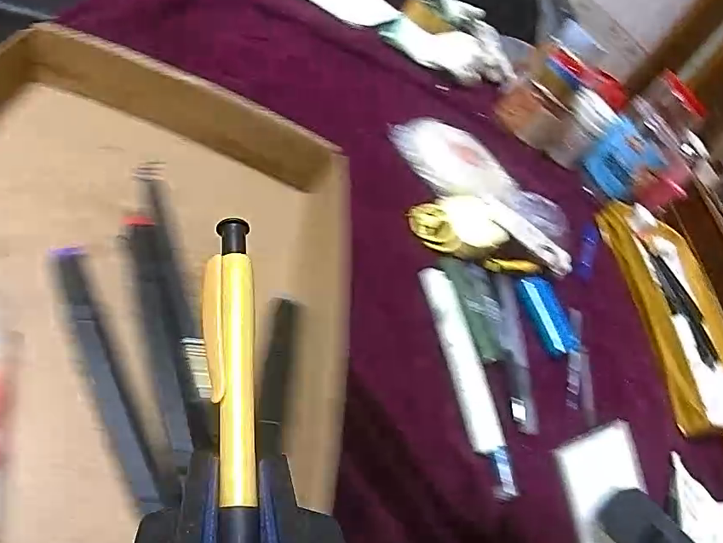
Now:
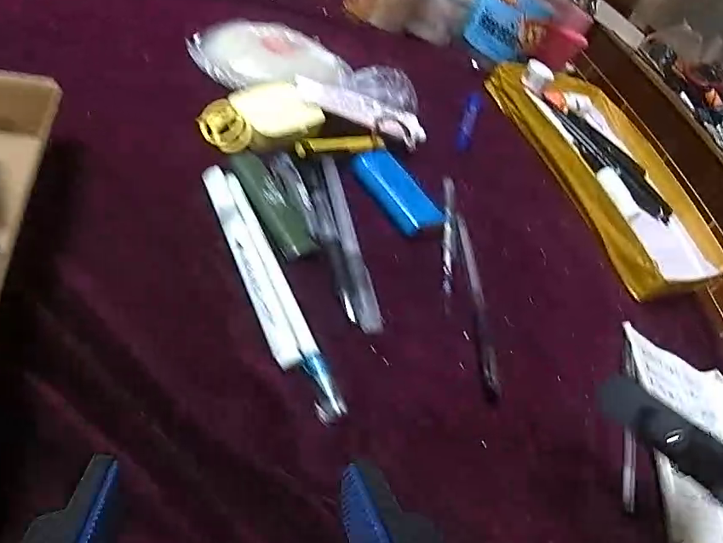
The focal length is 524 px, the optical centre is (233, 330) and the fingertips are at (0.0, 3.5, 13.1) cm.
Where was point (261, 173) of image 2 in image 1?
[463, 281]
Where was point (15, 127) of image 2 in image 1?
[282, 174]
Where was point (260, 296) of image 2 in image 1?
[466, 391]
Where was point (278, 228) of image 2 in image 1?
[476, 335]
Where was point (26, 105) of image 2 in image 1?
[303, 159]
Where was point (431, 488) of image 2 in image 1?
out of view
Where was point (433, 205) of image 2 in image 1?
[571, 331]
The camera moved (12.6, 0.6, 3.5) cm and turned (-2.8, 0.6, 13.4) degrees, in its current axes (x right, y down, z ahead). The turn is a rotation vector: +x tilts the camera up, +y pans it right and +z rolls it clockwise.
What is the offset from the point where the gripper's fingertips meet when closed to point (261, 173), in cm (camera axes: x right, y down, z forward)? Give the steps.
Match in image 1: (463, 281)
Lens distortion: too large to triangulate
Depth by eye ≈ 29.9 cm
Right of the camera ≈ 1.6 cm
Down from the camera ≈ -9.3 cm
Offset = (right, down, depth) − fingertips = (1.6, -9.3, 29.9) − (0.0, 3.5, 13.1) = (1.6, -12.8, 16.8) cm
Would closing now pinch that exact spot? no
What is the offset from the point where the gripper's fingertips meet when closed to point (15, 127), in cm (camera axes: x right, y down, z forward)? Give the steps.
Match in image 1: (282, 174)
Lens distortion: too large to triangulate
Depth by eye ≈ 27.0 cm
Right of the camera ≈ -12.7 cm
Down from the camera ≈ -11.8 cm
Offset = (right, down, depth) − fingertips = (-12.7, -11.8, 27.0) − (0.0, 3.5, 13.1) = (-12.7, -15.3, 13.9) cm
Would closing now pinch that exact spot? no
